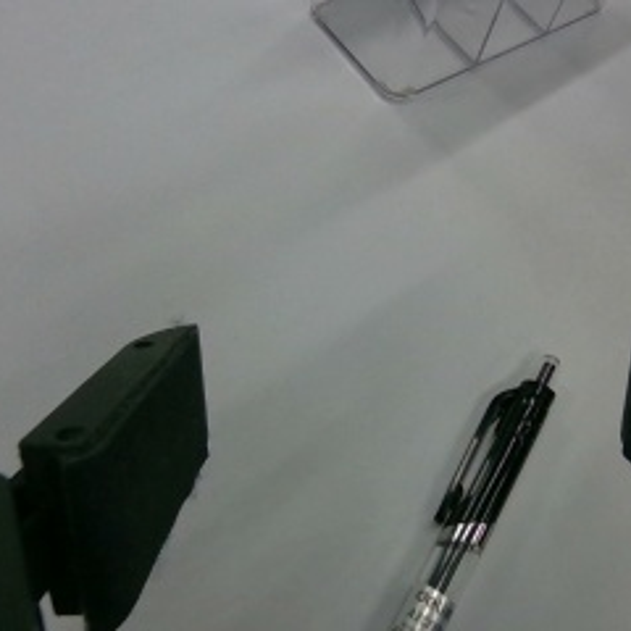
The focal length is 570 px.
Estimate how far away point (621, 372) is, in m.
0.18
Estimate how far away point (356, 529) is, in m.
0.15
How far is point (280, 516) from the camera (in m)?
0.15
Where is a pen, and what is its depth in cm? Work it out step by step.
Location: (482, 495)
Edges: (450, 483), (500, 507)
Size in the image = sqrt((500 - 450)^2 + (507 - 483)^2) = 55 px
Physical size ≈ 1.5 cm
Depth = focal length * physical size / size in the image = 570 * 1.5 / 55 = 15.5 cm
